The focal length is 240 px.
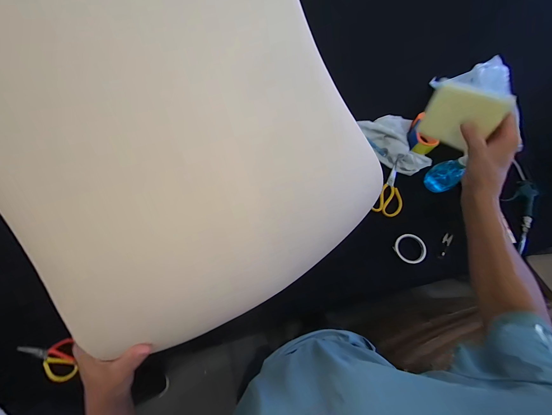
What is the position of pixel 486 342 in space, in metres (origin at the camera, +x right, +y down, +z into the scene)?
(0.307, 0.196, 0.356)

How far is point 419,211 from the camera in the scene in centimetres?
80.3

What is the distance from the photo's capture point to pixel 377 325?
79.6 centimetres

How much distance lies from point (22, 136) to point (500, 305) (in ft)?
2.236

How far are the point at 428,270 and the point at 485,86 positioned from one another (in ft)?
2.141

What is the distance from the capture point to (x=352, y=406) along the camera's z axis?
26.6 centimetres

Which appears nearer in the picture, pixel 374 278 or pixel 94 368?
pixel 94 368

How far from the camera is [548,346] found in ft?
1.021

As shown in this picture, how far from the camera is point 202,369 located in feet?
4.302

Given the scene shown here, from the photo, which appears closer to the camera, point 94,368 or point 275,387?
point 94,368

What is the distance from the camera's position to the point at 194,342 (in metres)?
1.323

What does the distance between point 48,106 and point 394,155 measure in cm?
90.2

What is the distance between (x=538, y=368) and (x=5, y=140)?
635 millimetres

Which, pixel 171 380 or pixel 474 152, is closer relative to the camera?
pixel 474 152

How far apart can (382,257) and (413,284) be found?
4.57 inches

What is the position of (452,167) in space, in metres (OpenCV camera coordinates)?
(0.557, -0.125, 0.769)

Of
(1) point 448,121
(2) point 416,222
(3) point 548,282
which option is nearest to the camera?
(1) point 448,121

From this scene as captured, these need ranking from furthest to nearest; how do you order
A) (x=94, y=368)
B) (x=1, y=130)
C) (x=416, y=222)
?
(x=416, y=222) → (x=94, y=368) → (x=1, y=130)

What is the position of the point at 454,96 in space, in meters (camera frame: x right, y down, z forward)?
(0.308, -0.191, 0.421)

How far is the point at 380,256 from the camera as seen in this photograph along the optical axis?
0.781 metres

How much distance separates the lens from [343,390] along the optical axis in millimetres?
283

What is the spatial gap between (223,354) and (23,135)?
54.71 inches

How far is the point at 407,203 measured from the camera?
809mm
